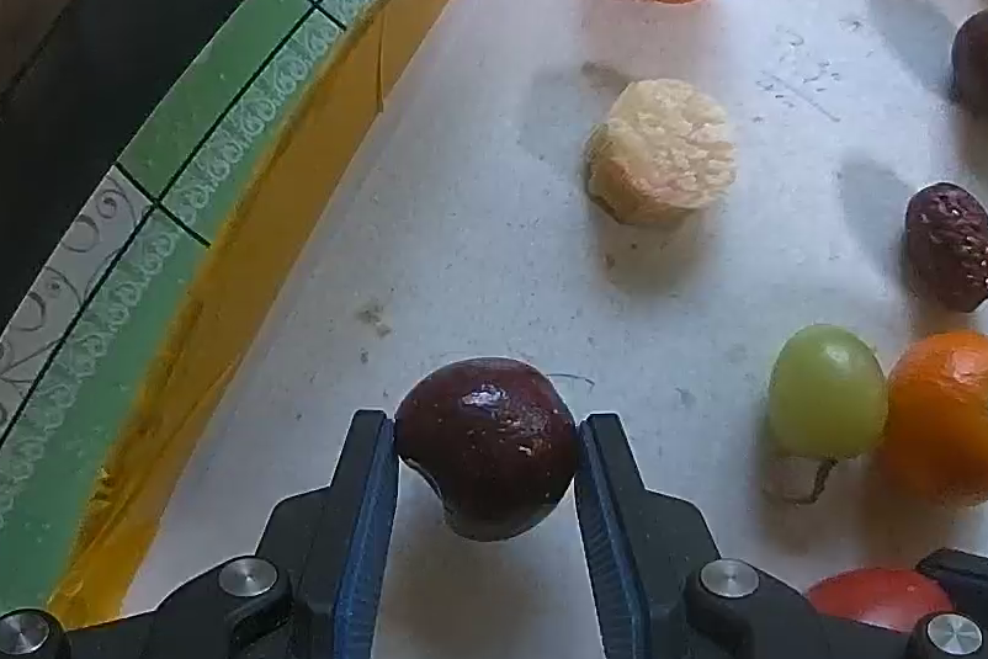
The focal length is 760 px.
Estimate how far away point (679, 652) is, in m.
0.072
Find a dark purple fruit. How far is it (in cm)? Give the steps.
Location: (487, 464)
Endpoints: (438, 368), (545, 517)
Size in pixels = √((545 − 438)² + (517 − 368)²) = 183 px
Actual size ≈ 2.9 cm
Depth = focal length × actual size / size in pixels = 760 × 2.9 / 183 = 12.0 cm
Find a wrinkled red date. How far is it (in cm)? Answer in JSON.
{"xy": [957, 245], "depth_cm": 14.4}
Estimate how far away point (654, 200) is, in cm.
14.6
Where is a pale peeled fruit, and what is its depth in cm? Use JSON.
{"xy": [662, 150], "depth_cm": 14.9}
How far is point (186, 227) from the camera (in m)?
0.143
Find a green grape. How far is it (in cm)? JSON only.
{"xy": [828, 393], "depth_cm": 13.0}
